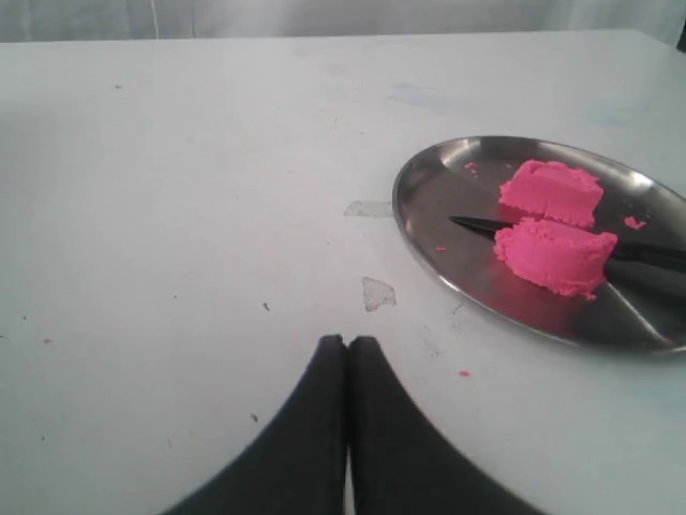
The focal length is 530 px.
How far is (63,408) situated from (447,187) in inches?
12.68

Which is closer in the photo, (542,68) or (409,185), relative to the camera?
(409,185)

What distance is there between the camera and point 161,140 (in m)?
0.47

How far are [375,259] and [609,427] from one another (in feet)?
0.56

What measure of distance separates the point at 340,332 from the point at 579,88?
0.53 metres

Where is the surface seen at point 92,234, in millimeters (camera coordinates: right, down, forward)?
(-168, 0, 360)

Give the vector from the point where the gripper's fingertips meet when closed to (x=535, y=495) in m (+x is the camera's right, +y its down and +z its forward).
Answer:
(0.088, 0.088, 0.126)

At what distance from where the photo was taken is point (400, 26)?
788 millimetres

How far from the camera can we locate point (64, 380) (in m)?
0.27

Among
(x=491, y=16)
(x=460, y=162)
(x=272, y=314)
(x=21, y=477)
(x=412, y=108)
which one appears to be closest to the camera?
(x=21, y=477)

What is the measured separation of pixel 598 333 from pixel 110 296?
11.74 inches

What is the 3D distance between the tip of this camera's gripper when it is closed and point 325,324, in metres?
0.20

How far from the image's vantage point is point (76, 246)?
0.35 m

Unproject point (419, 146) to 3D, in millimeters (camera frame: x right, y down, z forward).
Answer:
(75, -84, 510)

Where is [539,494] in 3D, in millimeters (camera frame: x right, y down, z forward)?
(92, 120, 246)

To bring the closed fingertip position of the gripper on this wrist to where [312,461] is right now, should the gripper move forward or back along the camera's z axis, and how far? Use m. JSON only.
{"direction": "back", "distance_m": 0.049}

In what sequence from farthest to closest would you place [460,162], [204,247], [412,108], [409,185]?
1. [412,108]
2. [460,162]
3. [409,185]
4. [204,247]

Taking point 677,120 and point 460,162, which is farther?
point 677,120

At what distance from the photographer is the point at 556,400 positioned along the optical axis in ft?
0.95

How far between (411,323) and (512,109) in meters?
0.37

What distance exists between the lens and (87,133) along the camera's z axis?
0.47 metres

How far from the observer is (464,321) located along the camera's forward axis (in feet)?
1.09

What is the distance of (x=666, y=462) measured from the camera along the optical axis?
267 millimetres

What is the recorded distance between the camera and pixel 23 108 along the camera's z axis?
49.1 centimetres

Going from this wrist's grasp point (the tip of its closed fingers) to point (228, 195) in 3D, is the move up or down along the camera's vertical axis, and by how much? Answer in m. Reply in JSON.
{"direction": "up", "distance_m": 0.062}

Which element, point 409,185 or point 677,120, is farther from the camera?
point 677,120

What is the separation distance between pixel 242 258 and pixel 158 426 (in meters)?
0.13
